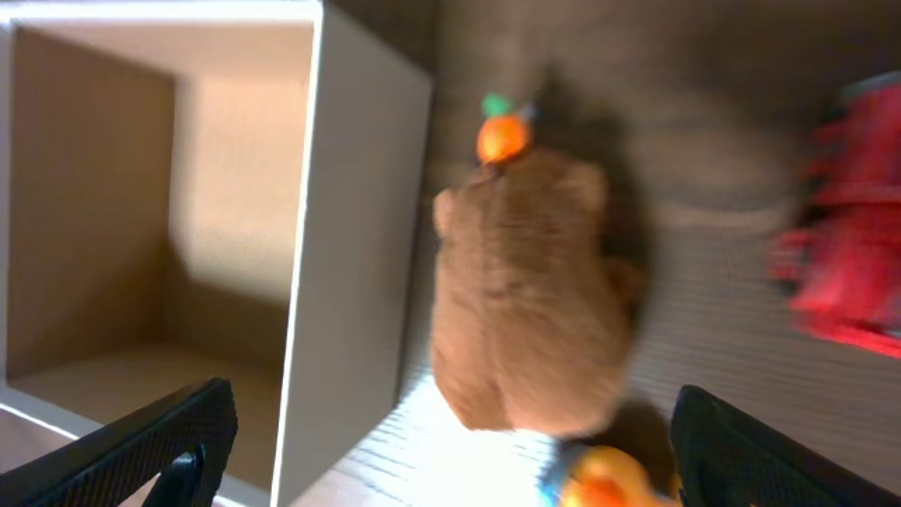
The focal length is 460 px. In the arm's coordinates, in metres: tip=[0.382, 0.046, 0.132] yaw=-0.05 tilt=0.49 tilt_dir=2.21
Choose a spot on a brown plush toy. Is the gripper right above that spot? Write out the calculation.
Brown plush toy: at (532, 296)
Spot straight below the gripper: (506, 345)
Error right in the image: about 0.007 m
Error up in the image: about 0.017 m
Image right, in the arm's axes = (cos(yaw), sin(yaw)) = (cos(-0.05), sin(-0.05)) = (0.999, -0.050)
Image up, in the arm's axes = (-sin(yaw), cos(yaw)) = (0.050, 0.999)
Move = error right * image right + error up * image up = 0.007 * (0.999, -0.050) + 0.017 * (0.050, 0.999) = (0.008, 0.017) m
Goal = tip + move = (0.382, 0.046) + (0.008, 0.017) = (0.390, 0.063) m
Distance to move = sqrt(0.008^2 + 0.017^2) = 0.019 m
Lined up (within 0.02 m)? 0.019 < 0.02, so yes
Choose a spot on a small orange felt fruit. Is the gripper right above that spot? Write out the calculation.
Small orange felt fruit: at (504, 135)
Spot straight below the gripper: (506, 345)
Error right in the image: about -0.008 m
Error up in the image: about 0.076 m
Image right, in the arm's axes = (cos(yaw), sin(yaw)) = (cos(-0.05), sin(-0.05)) = (0.999, -0.050)
Image up, in the arm's axes = (-sin(yaw), cos(yaw)) = (0.050, 0.999)
Move = error right * image right + error up * image up = -0.008 * (0.999, -0.050) + 0.076 * (0.050, 0.999) = (-0.004, 0.076) m
Goal = tip + move = (0.382, 0.046) + (-0.004, 0.076) = (0.378, 0.122) m
Distance to move = sqrt((-0.004)^2 + 0.076^2) = 0.076 m
Lined up (within 0.02 m)? 0.076 >= 0.02, so no
